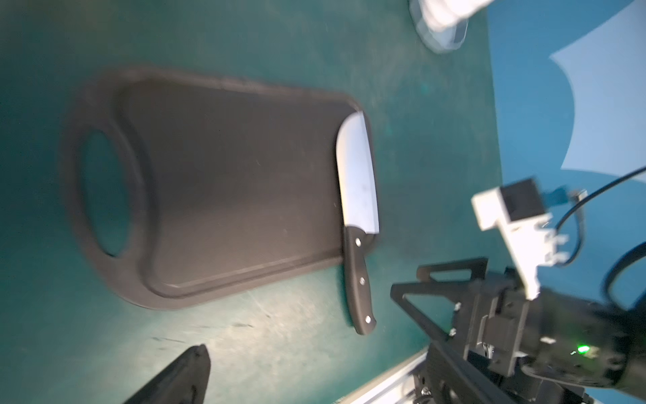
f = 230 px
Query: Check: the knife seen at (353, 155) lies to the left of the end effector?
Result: No
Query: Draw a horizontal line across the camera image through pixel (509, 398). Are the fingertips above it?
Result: Yes
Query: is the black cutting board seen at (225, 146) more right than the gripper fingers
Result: No
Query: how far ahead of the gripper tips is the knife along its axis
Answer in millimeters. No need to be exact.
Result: 233
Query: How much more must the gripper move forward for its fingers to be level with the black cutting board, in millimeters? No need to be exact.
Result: 169
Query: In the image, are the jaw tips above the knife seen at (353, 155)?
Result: No
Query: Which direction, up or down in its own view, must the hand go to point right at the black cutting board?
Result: up
